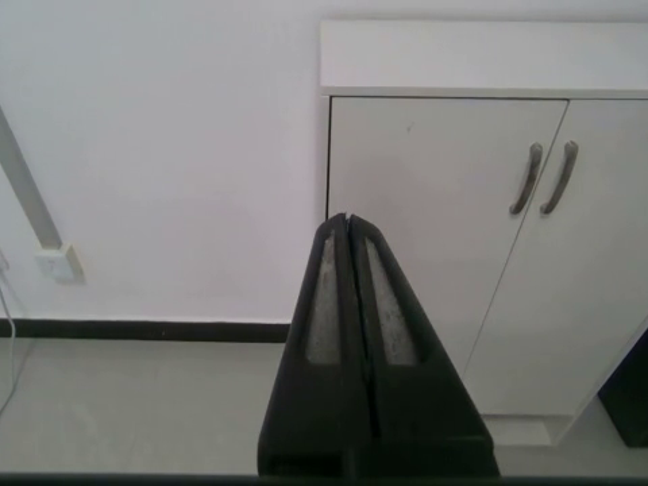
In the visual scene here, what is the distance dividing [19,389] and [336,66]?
89.7 cm

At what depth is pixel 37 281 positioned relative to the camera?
2.785 ft

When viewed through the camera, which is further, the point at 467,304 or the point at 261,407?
the point at 261,407

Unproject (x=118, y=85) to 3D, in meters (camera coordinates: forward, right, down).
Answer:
(0.610, -0.288, -0.220)

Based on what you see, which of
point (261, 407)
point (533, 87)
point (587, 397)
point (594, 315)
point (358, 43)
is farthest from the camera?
point (261, 407)

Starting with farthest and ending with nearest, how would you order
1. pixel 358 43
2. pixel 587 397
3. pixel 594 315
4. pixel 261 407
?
pixel 261 407
pixel 587 397
pixel 594 315
pixel 358 43

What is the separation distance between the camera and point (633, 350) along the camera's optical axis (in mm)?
770

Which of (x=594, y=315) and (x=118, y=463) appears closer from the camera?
(x=594, y=315)

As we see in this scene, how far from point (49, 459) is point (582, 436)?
3.222ft

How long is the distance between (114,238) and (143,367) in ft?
0.969

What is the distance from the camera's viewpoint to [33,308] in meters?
0.897

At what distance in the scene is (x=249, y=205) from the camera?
2.433 ft

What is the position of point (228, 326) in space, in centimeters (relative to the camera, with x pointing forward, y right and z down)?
(92.3, -20.1, 17.5)

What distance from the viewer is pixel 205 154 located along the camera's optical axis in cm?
68.1

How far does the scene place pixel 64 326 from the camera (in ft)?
3.028

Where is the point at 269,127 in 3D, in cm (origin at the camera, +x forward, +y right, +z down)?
(65.3, -8.1, -17.0)

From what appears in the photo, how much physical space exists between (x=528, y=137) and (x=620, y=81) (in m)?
0.093

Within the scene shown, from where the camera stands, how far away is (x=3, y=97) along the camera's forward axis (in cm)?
61.8

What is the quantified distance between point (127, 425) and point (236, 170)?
0.527 metres

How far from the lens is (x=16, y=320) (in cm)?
91.5

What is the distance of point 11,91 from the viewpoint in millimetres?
612

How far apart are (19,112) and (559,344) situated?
0.837 meters

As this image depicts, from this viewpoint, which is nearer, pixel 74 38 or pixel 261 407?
pixel 74 38
